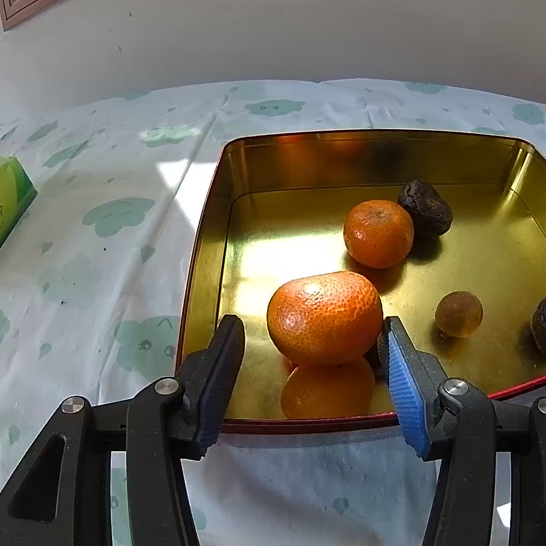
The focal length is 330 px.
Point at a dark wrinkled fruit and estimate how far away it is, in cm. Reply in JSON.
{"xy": [431, 214], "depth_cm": 19.4}
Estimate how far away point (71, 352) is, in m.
0.152
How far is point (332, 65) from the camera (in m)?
0.504
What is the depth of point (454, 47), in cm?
45.8
